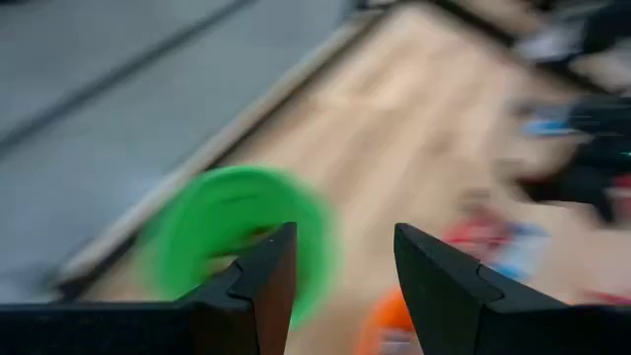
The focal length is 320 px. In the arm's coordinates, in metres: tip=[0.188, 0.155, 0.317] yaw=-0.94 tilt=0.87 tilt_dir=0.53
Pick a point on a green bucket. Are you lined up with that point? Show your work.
Green bucket: at (240, 200)
Going straight down, the gripper lands at: (304, 312)
Offset right in the picture ≈ -0.073 m
Offset up in the picture ≈ 0.122 m
Picture right, in the arm's axes = (cos(yaw), sin(yaw)) = (cos(-0.94), sin(-0.94)) = (0.590, -0.808)
Picture up, in the arm's axes = (-sin(yaw), cos(yaw)) = (0.808, 0.590)
Move = offset right × picture right + offset up × picture up = -0.073 × (0.590, -0.808) + 0.122 × (0.808, 0.590) = (0.056, 0.131) m
New position = tip + move = (0.188, 0.155) + (0.056, 0.131) = (0.244, 0.286) m
Distance to move = √(0.056² + 0.131²) = 0.142 m
Lined up (within 0.02 m)? 0.142 ≥ 0.02, so no
